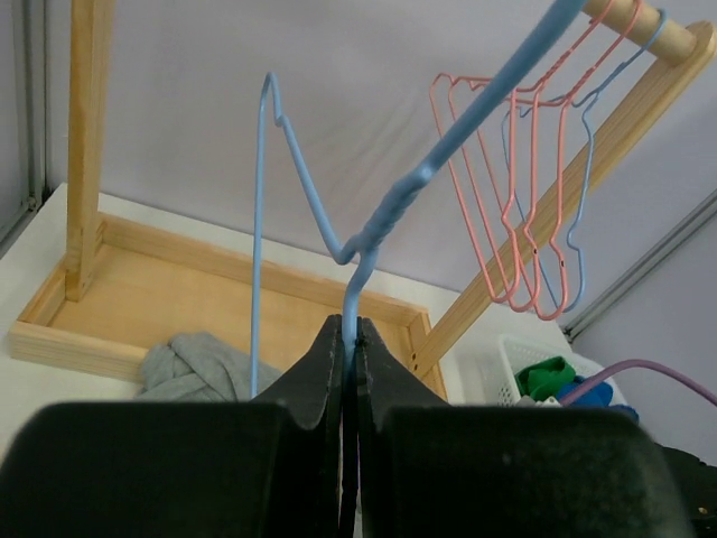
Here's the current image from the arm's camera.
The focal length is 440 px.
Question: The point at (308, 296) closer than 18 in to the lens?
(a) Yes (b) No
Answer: (b) No

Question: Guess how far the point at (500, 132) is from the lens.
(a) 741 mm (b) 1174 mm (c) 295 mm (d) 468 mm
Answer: (a) 741 mm

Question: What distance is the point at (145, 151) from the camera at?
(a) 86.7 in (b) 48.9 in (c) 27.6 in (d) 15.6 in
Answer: (c) 27.6 in

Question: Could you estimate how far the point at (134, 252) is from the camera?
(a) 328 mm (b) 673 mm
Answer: (b) 673 mm

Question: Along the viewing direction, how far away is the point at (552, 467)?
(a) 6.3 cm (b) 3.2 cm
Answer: (b) 3.2 cm

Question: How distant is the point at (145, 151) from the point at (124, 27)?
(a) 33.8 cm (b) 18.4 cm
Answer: (b) 18.4 cm

